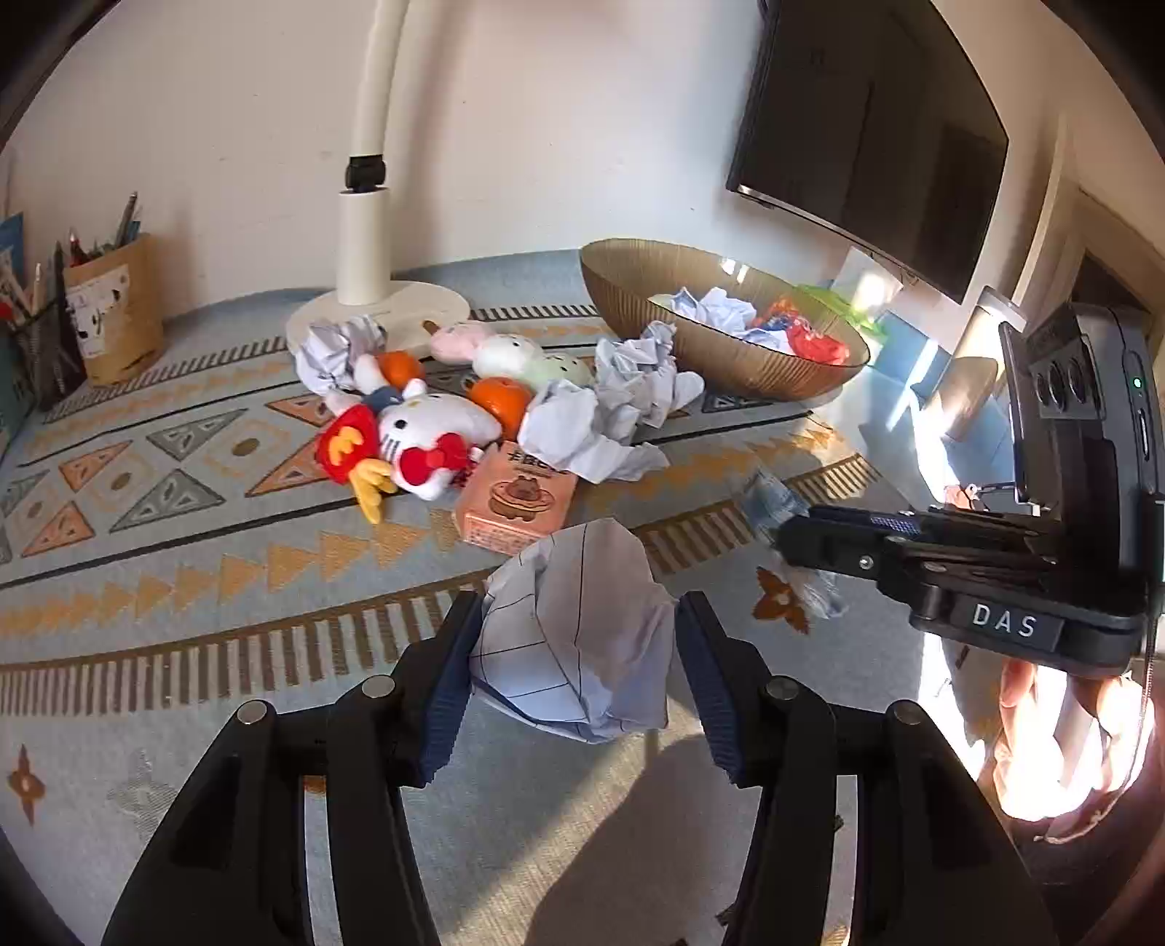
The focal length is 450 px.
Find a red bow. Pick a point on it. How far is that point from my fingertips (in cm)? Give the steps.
Where the fingertips would meet: at (576, 602), depth ≈ 13.1 cm
Red bow: at (451, 455), depth ≈ 19.4 cm
Forward = object depth - fingertip depth = 19.4 - 13.1 = 6.3 cm
Right of the fingertips ≈ -5.6 cm
Down from the fingertips ≈ -4.8 cm
Distance = √(forward² + right² + down²) = √(6.3² + (-5.6)² + (-4.8)²) = 9.7 cm
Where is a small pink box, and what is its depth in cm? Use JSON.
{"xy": [515, 501], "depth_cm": 19.4}
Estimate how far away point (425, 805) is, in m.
0.113
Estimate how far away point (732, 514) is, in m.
0.243
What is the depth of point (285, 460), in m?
0.211
